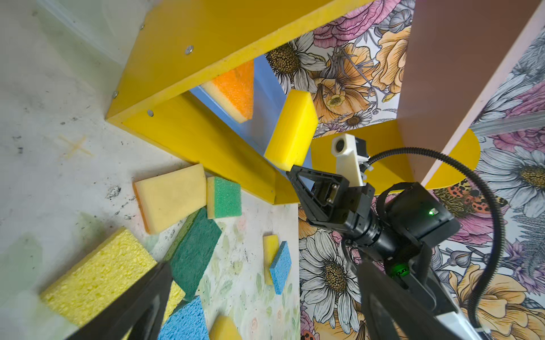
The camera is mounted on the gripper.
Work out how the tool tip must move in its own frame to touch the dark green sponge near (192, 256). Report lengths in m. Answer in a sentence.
Move the gripper 0.114 meters left, 0.171 meters down and 0.149 meters forward.
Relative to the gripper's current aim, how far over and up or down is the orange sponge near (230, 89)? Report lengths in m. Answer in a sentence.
It needs 0.035 meters left and 0.063 meters up.
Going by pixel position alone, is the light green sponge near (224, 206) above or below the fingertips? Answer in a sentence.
In the image, the light green sponge near (224, 206) is above the fingertips.
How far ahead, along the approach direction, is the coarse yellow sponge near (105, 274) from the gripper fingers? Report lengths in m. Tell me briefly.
0.068 meters or so.
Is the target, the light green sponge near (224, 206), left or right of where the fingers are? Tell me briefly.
My answer: left.
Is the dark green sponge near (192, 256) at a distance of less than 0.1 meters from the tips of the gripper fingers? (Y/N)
N
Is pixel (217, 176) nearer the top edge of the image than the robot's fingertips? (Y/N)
Y.
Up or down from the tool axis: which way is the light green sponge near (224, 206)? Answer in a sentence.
Move the gripper down.
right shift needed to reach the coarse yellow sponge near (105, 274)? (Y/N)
N
